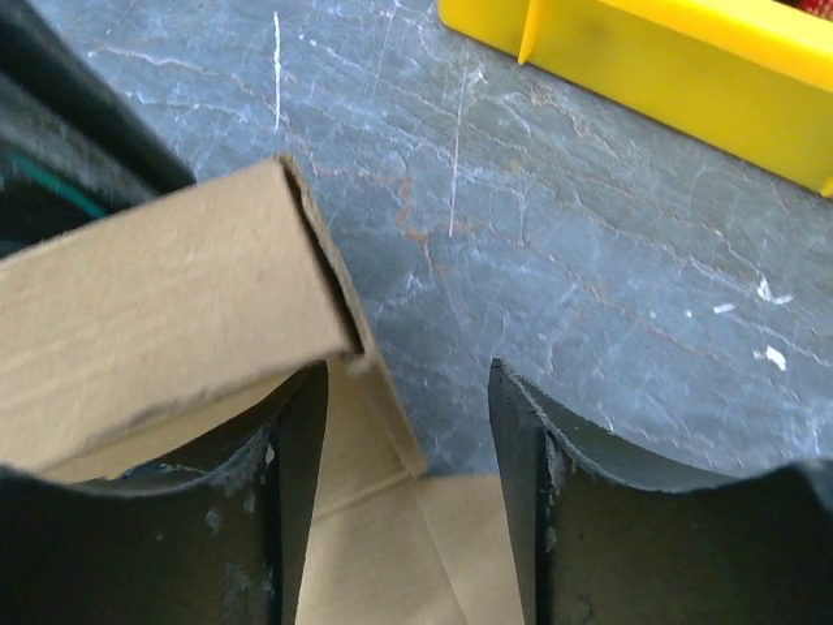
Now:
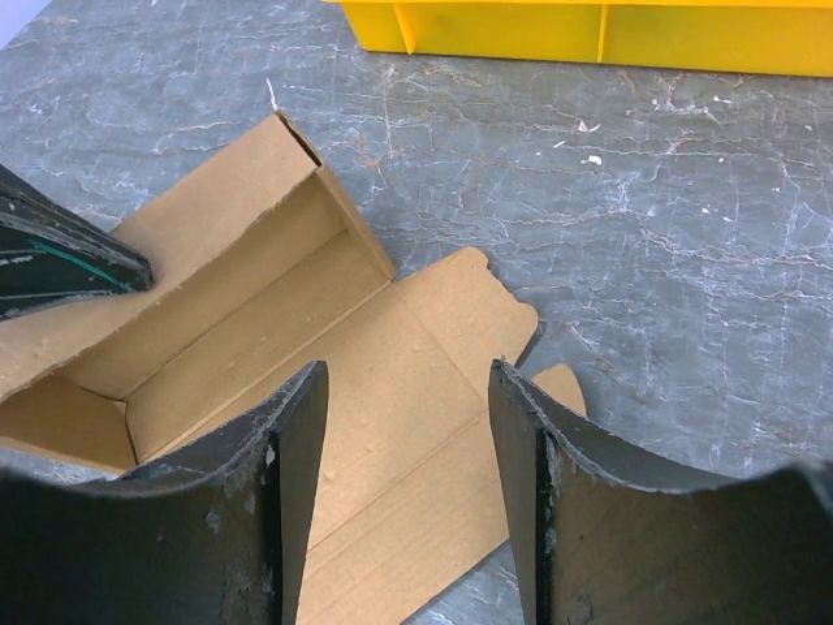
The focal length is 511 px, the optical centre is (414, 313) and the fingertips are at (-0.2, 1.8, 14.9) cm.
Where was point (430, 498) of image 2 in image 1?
out of view
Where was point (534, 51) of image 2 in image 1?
[707, 128]
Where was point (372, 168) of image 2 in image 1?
[416, 242]
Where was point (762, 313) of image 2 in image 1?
out of view
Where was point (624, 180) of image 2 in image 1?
[817, 413]
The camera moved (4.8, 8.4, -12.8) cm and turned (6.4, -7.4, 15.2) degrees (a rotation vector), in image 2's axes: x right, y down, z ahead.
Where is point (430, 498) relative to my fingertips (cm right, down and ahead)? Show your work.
In image 1: out of view, so can't triangulate
Depth ≈ 23.1 cm
Right of the camera = (x - centre x) · depth / focal length = (430 - 414) · 23.1 / 511 = 0.7 cm
Down from the camera = (y - centre y) · depth / focal length = (498 - 313) · 23.1 / 511 = 8.4 cm
From the fingertips = (right, down, depth) - fingertips = (0.7, 8.4, 23.1) - (-0.2, 1.8, 14.9) = (0.9, 6.6, 8.2) cm
Would closing now pinch that exact spot? no
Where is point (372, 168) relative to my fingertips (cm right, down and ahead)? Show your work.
In image 1: (416, 242)
Lens distortion: small
Corrected for the turn = (416, 242) rotated by (-6.4, 7.4, -15.2) degrees = (470, 292)
Disparity in y = 292 - 168 = 124 px
Pixels from centre = 292 - 313 = -21 px
Depth = (focal length · move down - pixels from centre · move ahead) / disparity = (511 · 8.4 - (-21) · (-12.8)) / 124 = (4292.4 - 268.8) / 124 = 4023.6 / 124 = 32.4 cm
Right of the camera = (x - centre x) · depth / focal length = (372 - 414) · 32.4 / 511 = -2.7 cm
Down from the camera = (y - centre y) · depth / focal length = (168 - 313) · 32.4 / 511 = -9.2 cm
From the fingertips = (right, down, depth) - fingertips = (-2.7, -9.2, 32.4) - (-0.2, 1.8, 14.9) = (-2.5, -11.0, 17.5) cm
Would closing now pinch that exact spot? no
